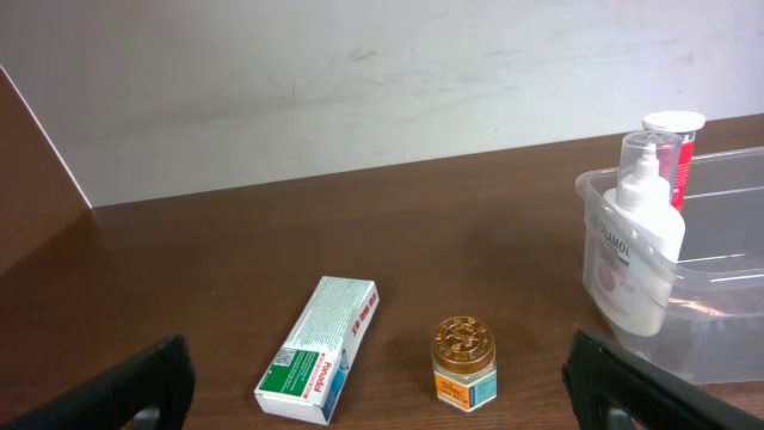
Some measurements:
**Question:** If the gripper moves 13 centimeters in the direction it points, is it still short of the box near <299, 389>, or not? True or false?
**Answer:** False.

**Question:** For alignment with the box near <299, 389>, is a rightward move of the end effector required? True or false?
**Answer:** False.

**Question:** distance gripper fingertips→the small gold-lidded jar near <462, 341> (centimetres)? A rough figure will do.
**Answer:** 16 centimeters.

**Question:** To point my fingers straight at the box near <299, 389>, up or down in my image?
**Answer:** Down.

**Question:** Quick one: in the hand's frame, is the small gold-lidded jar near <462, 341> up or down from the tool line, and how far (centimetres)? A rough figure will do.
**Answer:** 10 centimeters down.

